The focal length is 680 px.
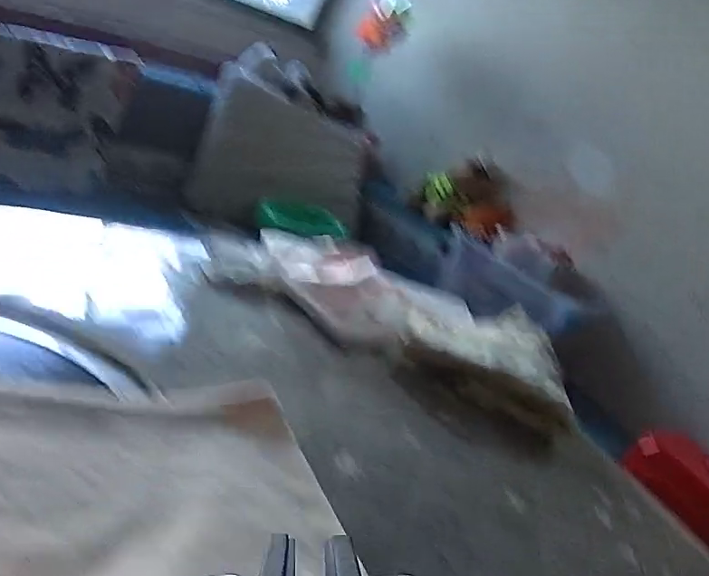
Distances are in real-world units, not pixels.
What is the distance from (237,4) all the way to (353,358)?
8.458 feet

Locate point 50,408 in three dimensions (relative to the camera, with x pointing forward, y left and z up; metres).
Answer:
(0.368, 0.180, -0.068)

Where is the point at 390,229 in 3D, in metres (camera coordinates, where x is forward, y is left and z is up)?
(2.211, -0.119, 0.192)

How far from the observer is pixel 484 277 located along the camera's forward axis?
1844mm

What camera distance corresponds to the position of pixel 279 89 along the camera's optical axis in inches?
88.55

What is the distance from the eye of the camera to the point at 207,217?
200.1 cm

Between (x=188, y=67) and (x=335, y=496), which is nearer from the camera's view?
(x=335, y=496)

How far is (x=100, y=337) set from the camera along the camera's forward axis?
0.474 metres

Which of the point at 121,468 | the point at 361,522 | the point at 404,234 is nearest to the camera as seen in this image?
the point at 121,468

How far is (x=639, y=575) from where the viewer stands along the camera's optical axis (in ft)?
1.545

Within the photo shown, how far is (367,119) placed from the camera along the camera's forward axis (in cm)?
274.0

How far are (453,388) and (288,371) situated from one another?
18.8cm

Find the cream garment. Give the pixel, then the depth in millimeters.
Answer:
[16,485], 298 millimeters

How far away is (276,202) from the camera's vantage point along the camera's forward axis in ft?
6.814

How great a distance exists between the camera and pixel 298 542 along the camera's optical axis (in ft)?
1.132

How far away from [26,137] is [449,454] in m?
1.599

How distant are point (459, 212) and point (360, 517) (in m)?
1.888

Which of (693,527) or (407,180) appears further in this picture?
(407,180)
